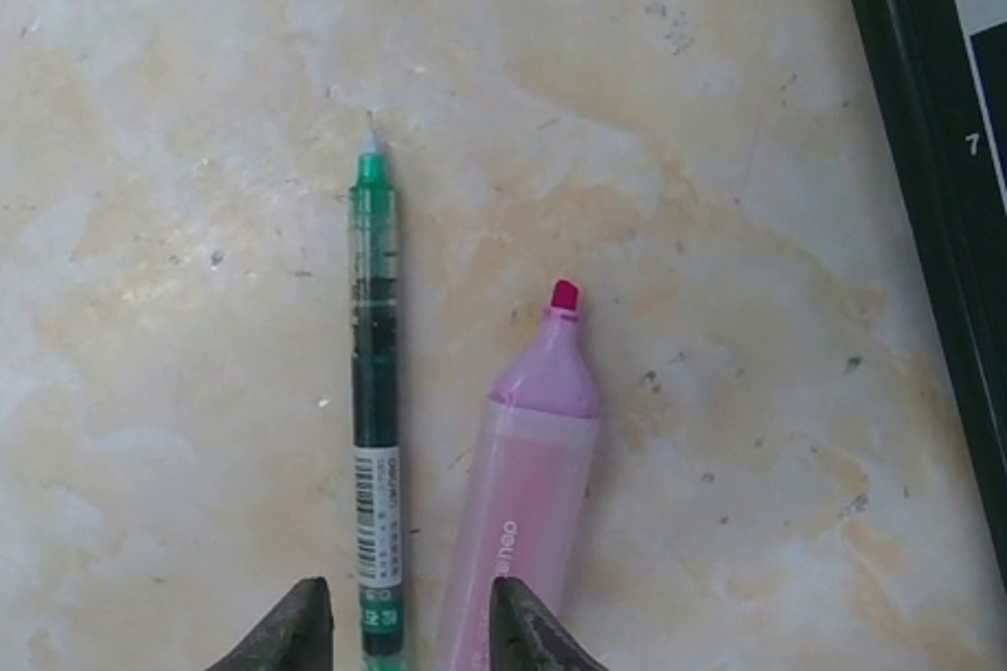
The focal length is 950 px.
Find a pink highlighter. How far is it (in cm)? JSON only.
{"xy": [536, 441], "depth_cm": 18.7}
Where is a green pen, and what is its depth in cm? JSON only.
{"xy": [376, 200], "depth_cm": 18.5}
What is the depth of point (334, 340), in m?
0.198
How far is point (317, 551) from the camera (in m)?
0.209
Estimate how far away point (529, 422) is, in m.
0.186
